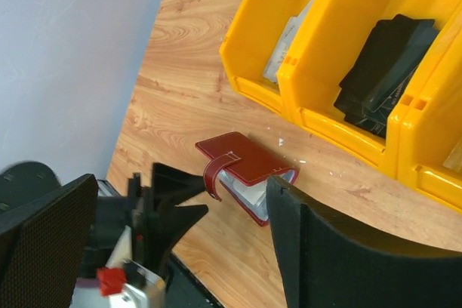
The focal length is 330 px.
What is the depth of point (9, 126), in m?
0.70
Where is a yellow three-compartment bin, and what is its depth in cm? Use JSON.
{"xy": [426, 142], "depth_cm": 22.7}
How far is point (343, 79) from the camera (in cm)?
34.2
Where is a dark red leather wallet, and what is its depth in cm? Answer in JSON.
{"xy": [244, 163], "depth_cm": 36.1}
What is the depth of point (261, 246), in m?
0.39
